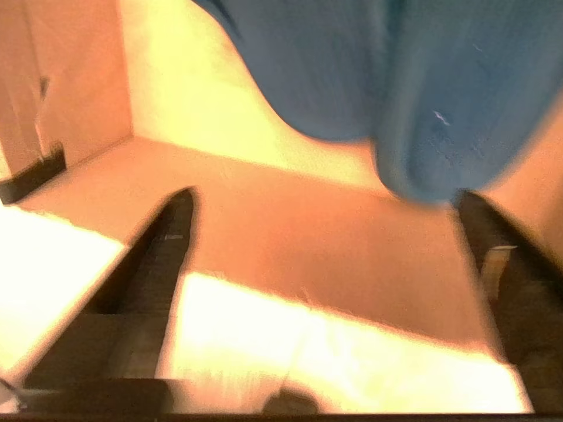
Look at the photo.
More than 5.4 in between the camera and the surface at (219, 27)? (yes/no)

Yes.

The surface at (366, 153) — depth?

Depth: 11 in.

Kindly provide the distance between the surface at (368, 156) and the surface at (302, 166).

Straight line: 2 in.

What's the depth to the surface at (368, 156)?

Maybe 11 in.

